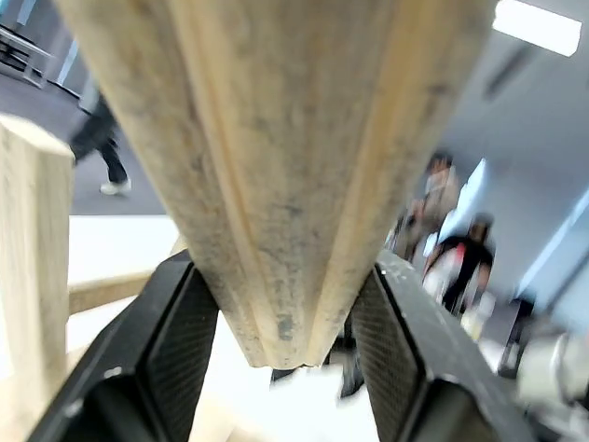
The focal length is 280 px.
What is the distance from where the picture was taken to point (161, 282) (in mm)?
65

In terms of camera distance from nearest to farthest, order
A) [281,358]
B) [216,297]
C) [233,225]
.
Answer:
[233,225] → [216,297] → [281,358]

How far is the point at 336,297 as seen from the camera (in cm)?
7.4

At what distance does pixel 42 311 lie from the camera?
0.154m

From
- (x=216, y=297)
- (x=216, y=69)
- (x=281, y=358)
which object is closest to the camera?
(x=216, y=69)

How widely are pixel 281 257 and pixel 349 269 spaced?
0.055 feet

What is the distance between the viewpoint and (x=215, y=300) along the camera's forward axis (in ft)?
0.261

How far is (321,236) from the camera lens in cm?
5.7

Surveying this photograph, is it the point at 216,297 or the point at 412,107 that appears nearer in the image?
the point at 412,107

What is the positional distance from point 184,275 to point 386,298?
4.7cm

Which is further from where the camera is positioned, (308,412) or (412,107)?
(308,412)

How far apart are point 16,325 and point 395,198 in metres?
0.216

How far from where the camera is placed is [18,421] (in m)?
0.190

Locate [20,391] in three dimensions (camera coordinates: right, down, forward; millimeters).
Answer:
(-184, 115, 180)

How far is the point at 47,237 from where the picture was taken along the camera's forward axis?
0.472 ft

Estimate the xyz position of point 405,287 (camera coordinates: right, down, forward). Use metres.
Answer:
(0.025, 0.015, 0.063)

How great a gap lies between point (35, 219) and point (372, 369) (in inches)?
6.48

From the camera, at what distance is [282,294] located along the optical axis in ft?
0.230

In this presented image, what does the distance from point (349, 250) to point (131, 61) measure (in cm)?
4.8

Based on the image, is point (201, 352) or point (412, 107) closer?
point (412, 107)

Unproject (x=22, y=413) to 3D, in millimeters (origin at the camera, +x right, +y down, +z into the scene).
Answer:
(-202, 143, 197)

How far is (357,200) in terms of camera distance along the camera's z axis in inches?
2.06

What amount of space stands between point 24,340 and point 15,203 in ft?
0.277
